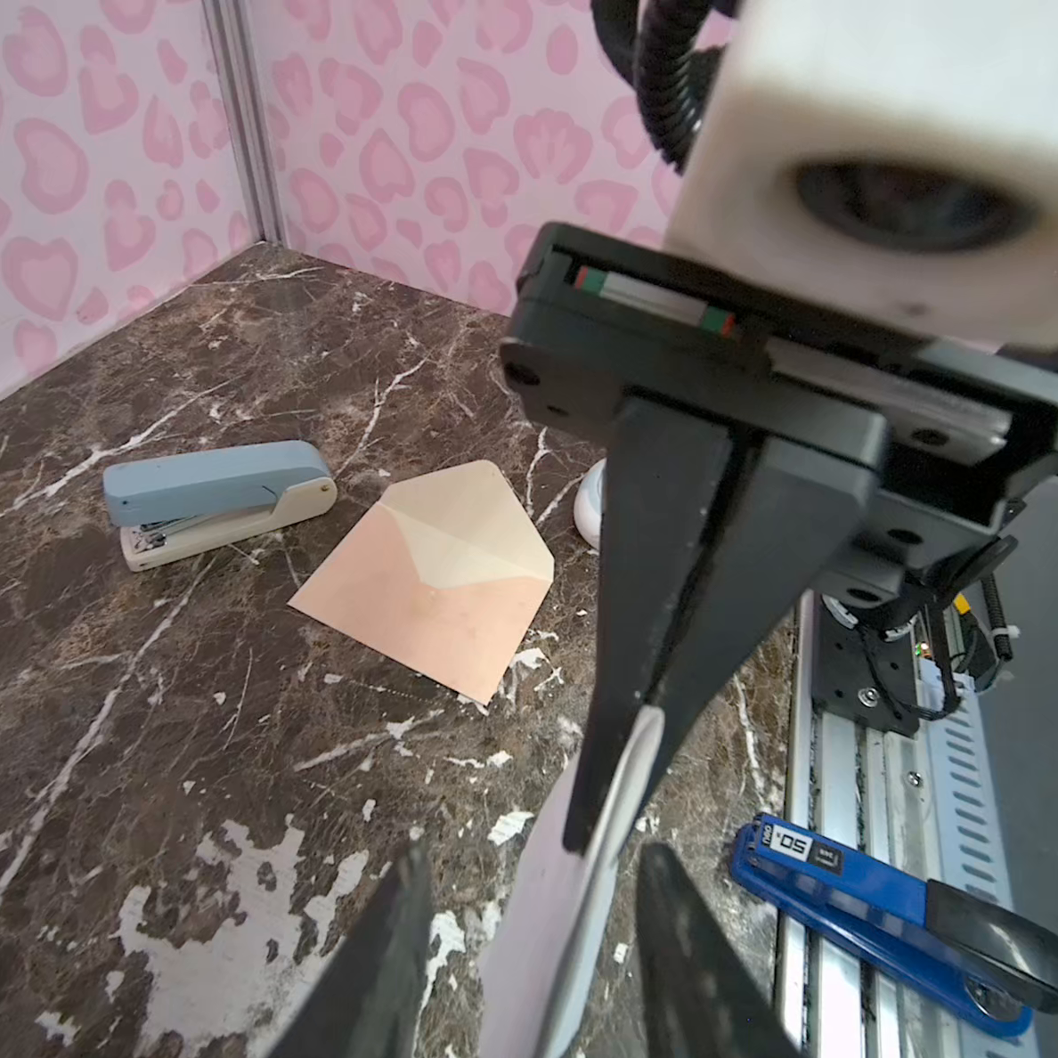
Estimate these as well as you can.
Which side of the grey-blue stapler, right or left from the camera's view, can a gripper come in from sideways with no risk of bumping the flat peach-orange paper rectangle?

Left

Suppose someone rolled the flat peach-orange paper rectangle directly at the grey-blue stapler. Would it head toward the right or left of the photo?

Left

